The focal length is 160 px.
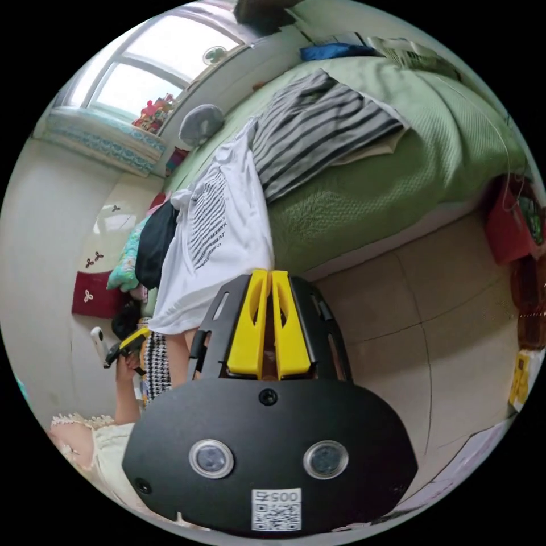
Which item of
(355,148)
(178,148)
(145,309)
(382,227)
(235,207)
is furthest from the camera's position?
(178,148)

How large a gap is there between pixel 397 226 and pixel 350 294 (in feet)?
1.43

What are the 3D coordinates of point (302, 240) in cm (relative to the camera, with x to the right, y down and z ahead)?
(5.1, -6.7, 29.2)

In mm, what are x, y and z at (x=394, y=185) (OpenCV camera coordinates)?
(198, -150, 195)

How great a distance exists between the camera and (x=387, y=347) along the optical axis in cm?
50.1

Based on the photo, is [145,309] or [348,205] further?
[145,309]

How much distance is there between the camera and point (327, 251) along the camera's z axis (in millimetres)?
298

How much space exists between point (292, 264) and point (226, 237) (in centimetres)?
17.9

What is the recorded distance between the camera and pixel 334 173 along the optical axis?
9.04 inches

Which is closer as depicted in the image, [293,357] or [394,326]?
[293,357]

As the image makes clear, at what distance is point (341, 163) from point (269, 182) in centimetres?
14.1

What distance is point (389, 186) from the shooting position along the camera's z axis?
0.655 ft

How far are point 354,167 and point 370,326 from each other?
0.57 metres

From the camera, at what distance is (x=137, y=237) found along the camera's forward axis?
32.48 inches

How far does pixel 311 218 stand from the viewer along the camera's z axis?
269 mm

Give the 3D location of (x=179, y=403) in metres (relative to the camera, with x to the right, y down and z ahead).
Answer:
(-0.034, 0.045, 0.039)

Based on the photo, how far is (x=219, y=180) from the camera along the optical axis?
1.627ft

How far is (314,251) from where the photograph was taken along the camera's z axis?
0.984ft

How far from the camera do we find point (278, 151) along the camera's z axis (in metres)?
0.26

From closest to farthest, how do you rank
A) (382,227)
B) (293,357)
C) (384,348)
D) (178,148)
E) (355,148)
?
1. (293,357)
2. (355,148)
3. (382,227)
4. (384,348)
5. (178,148)

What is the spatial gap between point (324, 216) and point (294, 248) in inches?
3.32

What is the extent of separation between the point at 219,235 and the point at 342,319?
0.57m

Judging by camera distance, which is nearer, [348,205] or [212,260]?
[348,205]
